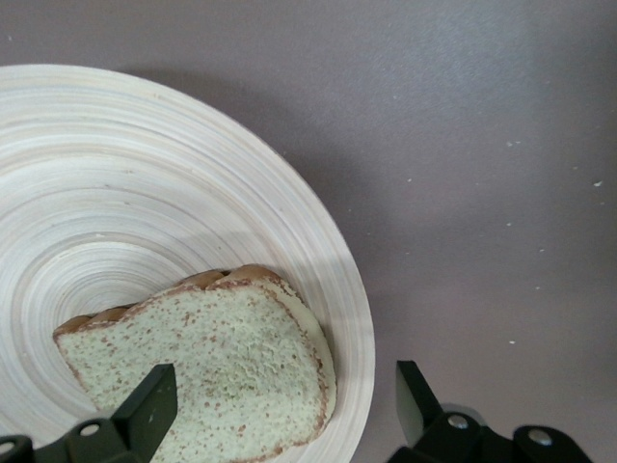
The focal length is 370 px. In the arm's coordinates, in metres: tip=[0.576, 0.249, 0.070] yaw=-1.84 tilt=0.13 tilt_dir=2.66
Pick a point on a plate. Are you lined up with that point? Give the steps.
Plate: pixel (136, 190)
Where the gripper would land: (289, 342)
Error right in the picture ≈ -0.078 m
Error up in the picture ≈ 0.074 m
Picture right, in the arm's axes = (cos(yaw), sin(yaw)) = (cos(-1.84), sin(-1.84)) = (-0.266, -0.964)
Picture up, in the arm's axes = (-sin(yaw), cos(yaw)) = (0.964, -0.266)
Move = error right × picture right + error up × picture up = -0.078 × (-0.266, -0.964) + 0.074 × (0.964, -0.266) = (0.092, 0.056) m
Goal = tip + move = (0.576, 0.249) + (0.092, 0.056) = (0.668, 0.305) m
Distance to move = √(0.092² + 0.056²) = 0.108 m
Lined up (within 0.02 m)? 0.108 ≥ 0.02, so no
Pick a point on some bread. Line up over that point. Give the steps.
Bread: pixel (245, 346)
Where the gripper would land: (289, 342)
Error right in the picture ≈ -0.023 m
Error up in the picture ≈ -0.004 m
Picture right, in the arm's axes = (cos(yaw), sin(yaw)) = (cos(-1.84), sin(-1.84)) = (-0.266, -0.964)
Picture up, in the arm's axes = (-sin(yaw), cos(yaw)) = (0.964, -0.266)
Move = error right × picture right + error up × picture up = -0.023 × (-0.266, -0.964) + (-0.004) × (0.964, -0.266) = (0.002, 0.023) m
Goal = tip + move = (0.576, 0.249) + (0.002, 0.023) = (0.578, 0.272) m
Distance to move = √(0.002² + 0.023²) = 0.023 m
Lined up already (within 0.02 m)? 0.023 ≥ 0.02, so no
